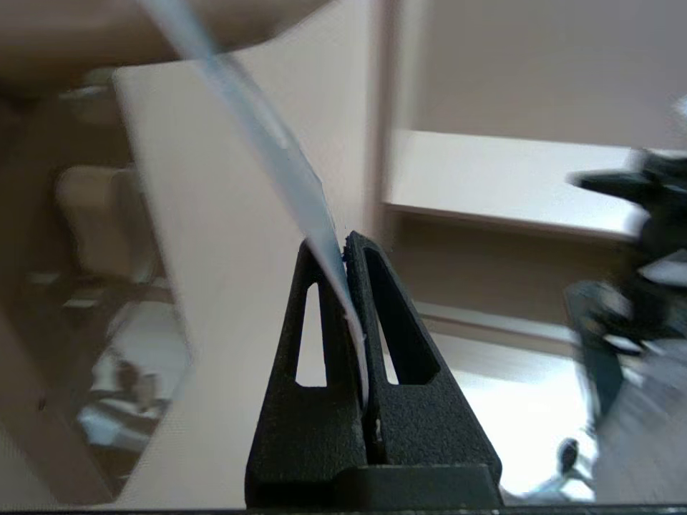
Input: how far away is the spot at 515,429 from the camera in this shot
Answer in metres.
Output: The spot at 515,429 sits about 1.156m away.
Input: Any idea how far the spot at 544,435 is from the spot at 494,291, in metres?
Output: They're about 0.459m apart.
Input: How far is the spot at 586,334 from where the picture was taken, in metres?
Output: About 0.676m from the camera.
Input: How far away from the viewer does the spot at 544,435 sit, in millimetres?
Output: It's 1146mm away.
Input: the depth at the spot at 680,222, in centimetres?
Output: The depth is 55.4cm.
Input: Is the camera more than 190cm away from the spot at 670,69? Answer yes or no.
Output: No
